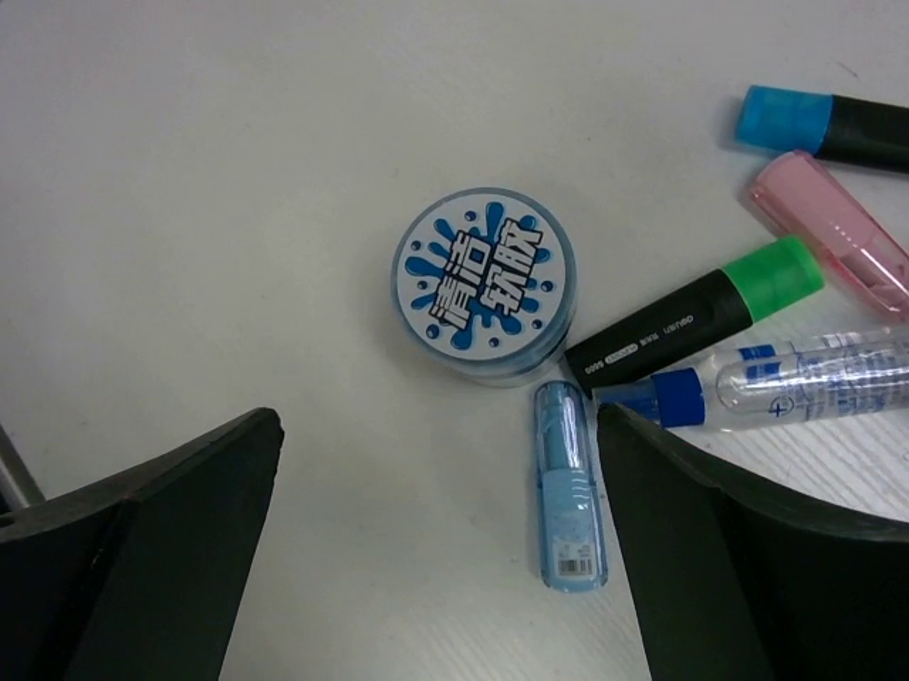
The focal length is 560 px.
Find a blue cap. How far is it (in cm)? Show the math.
Location: (781, 119)
Edge pixels: (780, 149), (788, 90)
Size in pixels = sqrt((788 - 780)^2 + (149 - 90)^2) = 60 px
Real size: about 2.5 cm
Distance = focal length * real size / size in pixels = 560 * 2.5 / 60 = 23.3 cm
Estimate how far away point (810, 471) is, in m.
0.222
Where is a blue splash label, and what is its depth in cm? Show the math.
Location: (477, 275)
Edge pixels: (394, 278), (565, 272)
Size in pixels = sqrt((565 - 394)^2 + (278 - 272)^2) = 171 px
Real size: about 5.9 cm
Distance = focal length * real size / size in pixels = 560 * 5.9 / 171 = 19.3 cm
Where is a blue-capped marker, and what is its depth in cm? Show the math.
Location: (831, 126)
Edge pixels: (821, 158), (832, 95)
Size in pixels = sqrt((832 - 821)^2 + (158 - 95)^2) = 64 px
Real size: about 2.6 cm
Distance = focal length * real size / size in pixels = 560 * 2.6 / 64 = 22.8 cm
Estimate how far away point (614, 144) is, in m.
0.260
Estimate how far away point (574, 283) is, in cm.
18.5
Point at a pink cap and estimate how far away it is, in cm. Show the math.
Location: (797, 192)
Edge pixels: (820, 259), (866, 213)
Size in pixels = sqrt((866 - 820)^2 + (259 - 213)^2) = 65 px
Real size: about 2.5 cm
Distance = focal length * real size / size in pixels = 560 * 2.5 / 65 = 21.5 cm
